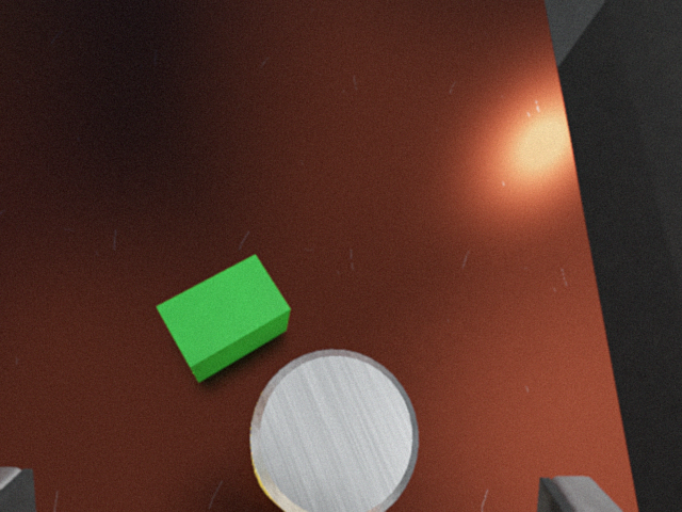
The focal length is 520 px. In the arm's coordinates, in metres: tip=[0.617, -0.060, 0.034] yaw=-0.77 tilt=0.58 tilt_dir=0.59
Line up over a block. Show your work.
Block: pixel (226, 317)
Spot straight below the gripper: (271, 494)
Error right in the image ≈ -0.030 m
Error up in the image ≈ 0.092 m
Image right, in the arm's axes = (cos(yaw), sin(yaw)) = (cos(-0.77), sin(-0.77)) = (0.718, -0.696)
Image up, in the arm's axes = (-sin(yaw), cos(yaw)) = (0.696, 0.718)
Move = error right × image right + error up × image up = -0.030 × (0.718, -0.696) + 0.092 × (0.696, 0.718) = (0.042, 0.087) m
New position = tip + move = (0.617, -0.060) + (0.042, 0.087) = (0.659, 0.027) m
Distance to move = √(0.042² + 0.087²) = 0.097 m
Lined up before moving (within 0.02 m)? 0.097 ≥ 0.02, so no
